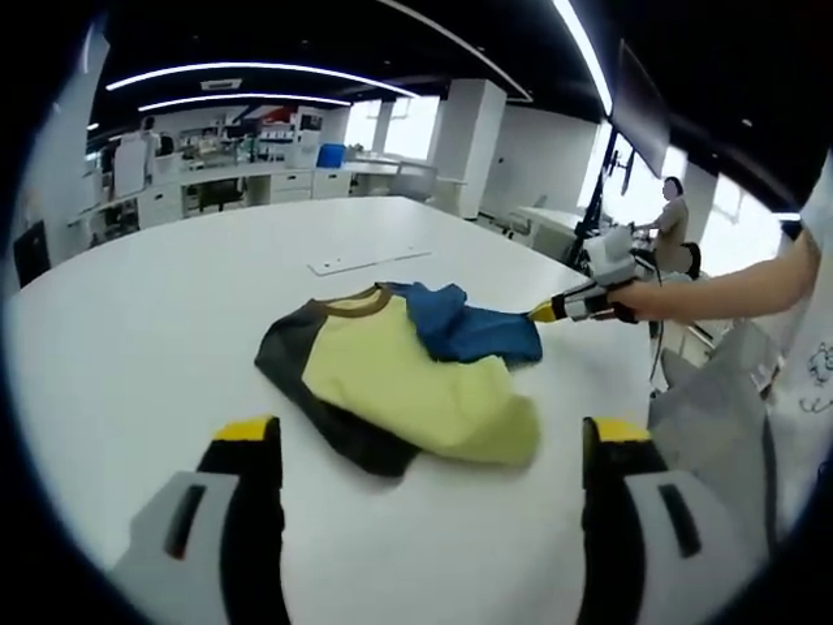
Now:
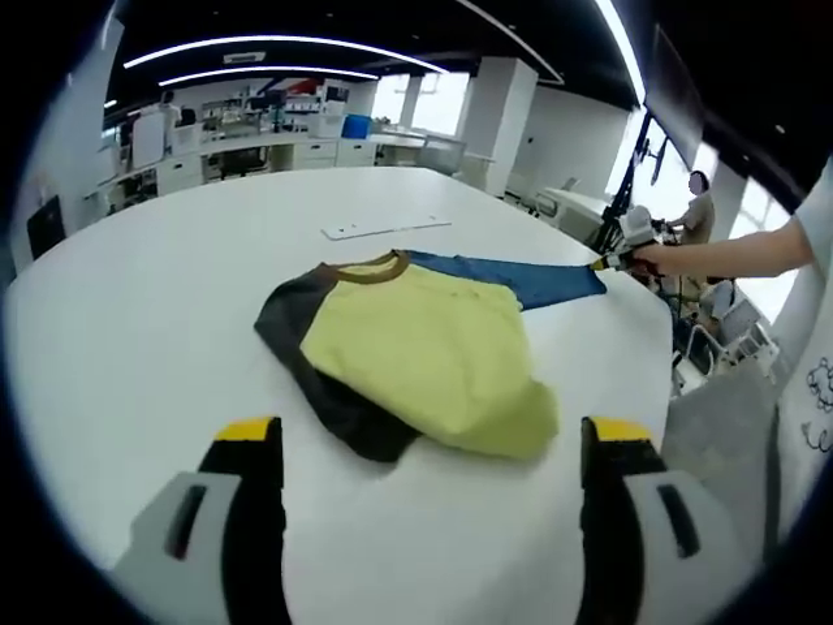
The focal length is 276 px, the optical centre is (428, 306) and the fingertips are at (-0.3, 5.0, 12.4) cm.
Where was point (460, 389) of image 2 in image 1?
[450, 409]
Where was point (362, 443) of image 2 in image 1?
[369, 461]
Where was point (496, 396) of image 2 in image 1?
[483, 412]
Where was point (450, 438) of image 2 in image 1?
[446, 450]
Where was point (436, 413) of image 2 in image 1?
[431, 430]
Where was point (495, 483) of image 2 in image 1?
[490, 488]
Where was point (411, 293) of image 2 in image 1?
[396, 324]
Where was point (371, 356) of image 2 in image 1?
[368, 384]
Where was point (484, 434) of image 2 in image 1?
[476, 445]
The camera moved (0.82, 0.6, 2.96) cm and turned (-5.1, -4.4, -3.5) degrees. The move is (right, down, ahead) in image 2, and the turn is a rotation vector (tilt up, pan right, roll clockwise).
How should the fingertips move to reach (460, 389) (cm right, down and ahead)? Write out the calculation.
In image 1: (450, 409)
Lens distortion: small
Without the rotation = (450, 409) rotated by (5.1, 4.4, 3.5) degrees = (465, 384)
Parallax in x = 465 − 460 = 5 px, too small to triangulate
Depth by eye ≈ 21.7 cm
Right of the camera ≈ 2.6 cm
Down from the camera ≈ 6.9 cm
Offset = (right, down, depth) − fingertips = (2.6, 6.9, 21.7) − (-0.3, 5.0, 12.4) = (2.9, 1.9, 9.3) cm
Would the fingertips close on that exact spot? no
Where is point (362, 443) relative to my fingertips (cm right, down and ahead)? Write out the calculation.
In image 1: (369, 461)
Lens distortion: too large to triangulate
Depth by eye ≈ 17.4 cm
Right of the camera ≈ -4.7 cm
Down from the camera ≈ 9.8 cm
Offset = (right, down, depth) − fingertips = (-4.7, 9.8, 17.4) − (-0.3, 5.0, 12.4) = (-4.4, 4.8, 5.0) cm
Would the fingertips close on that exact spot? no
